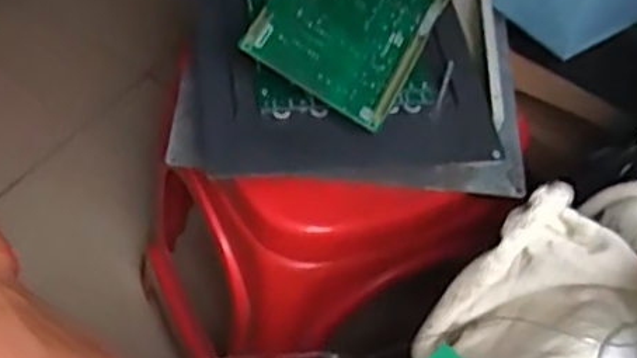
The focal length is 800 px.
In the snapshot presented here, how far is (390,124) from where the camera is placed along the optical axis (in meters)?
0.636

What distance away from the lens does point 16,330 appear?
0.283 meters

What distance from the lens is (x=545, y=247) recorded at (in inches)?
16.34

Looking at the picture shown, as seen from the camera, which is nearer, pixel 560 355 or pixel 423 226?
pixel 560 355

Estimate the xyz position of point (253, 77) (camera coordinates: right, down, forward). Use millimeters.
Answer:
(-51, -78, 621)

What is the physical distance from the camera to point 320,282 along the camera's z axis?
0.716m

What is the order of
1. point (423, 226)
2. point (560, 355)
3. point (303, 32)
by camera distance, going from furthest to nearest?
point (423, 226) > point (303, 32) > point (560, 355)

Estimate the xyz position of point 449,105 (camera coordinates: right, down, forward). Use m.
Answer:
(0.103, -0.057, 0.644)

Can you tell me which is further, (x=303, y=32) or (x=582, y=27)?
(x=582, y=27)

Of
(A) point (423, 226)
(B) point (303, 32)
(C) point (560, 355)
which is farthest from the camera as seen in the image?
(A) point (423, 226)

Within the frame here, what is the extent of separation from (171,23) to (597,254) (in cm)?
113.9

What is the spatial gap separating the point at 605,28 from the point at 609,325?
445 mm

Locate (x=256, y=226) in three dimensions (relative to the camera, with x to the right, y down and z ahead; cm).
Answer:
(-5.4, 4.1, 67.8)

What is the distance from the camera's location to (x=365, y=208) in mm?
657

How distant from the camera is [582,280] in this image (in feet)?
1.311

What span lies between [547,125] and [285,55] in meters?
0.384

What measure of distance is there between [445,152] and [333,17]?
13.6cm

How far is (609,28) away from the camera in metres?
0.771

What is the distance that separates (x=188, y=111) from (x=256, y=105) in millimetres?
85

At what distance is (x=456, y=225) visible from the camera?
70.5 cm

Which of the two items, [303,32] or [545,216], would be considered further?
[303,32]

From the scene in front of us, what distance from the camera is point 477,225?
0.716 m

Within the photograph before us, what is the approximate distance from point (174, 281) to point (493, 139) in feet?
1.621
